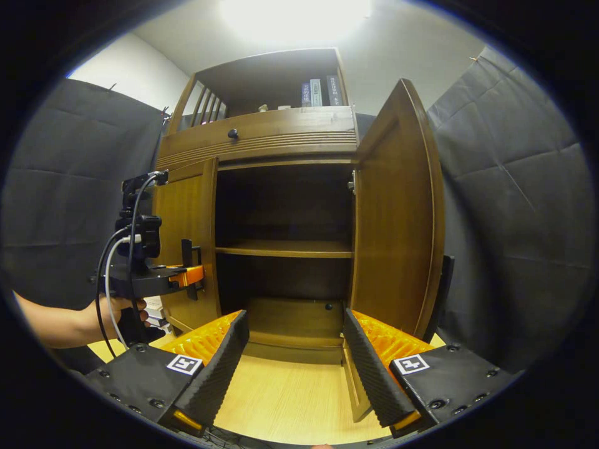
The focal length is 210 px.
Which one is more distant from the lens: the surface at <437, 218> or the surface at <447, 231>?
1) the surface at <447, 231>
2) the surface at <437, 218>
1) the surface at <447, 231>
Report the depth value at the surface at <295, 224>.
1) 181cm
2) 72cm
3) 114cm
2) 72cm
How far away from the viewer does the surface at <271, 205> sit?
1) 72cm
2) 108cm
3) 33cm
4) 49cm
1) 72cm
The surface at <229, 201> or the surface at <321, 180>, farther from camera?
1) the surface at <229, 201>
2) the surface at <321, 180>
1) the surface at <229, 201>
How far is the surface at <208, 196> from me, looking through this camera?
1) 72cm
2) 34cm
2) 34cm
